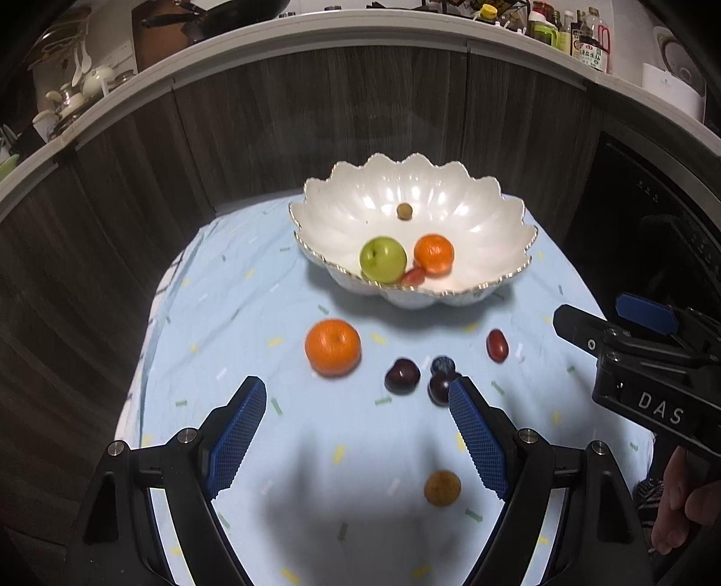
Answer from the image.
Tell me how far into the scene the desk seen at x=216, y=315 sits, measured from the camera. (Unit: cm) Just the number. Answer: 28.3
If you stretched a string from the surface at x=245, y=371 straight to the white bowl seen at x=487, y=216, how long would it be? (Unit: cm) Just the number. Answer: 35.0
camera to the white bowl seen at x=487, y=216 distance pls
(Unit: cm) Just the number. Answer: 33.4
From where this photo was taken, how far away is the surface at x=241, y=408? (Unit: cm) Just the number. Answer: 8.6
What is the distance between the orange seen at x=333, y=347 and the desk seen at x=216, y=315, measured point to point? (Unit: cm) Just the number. Answer: 15.5
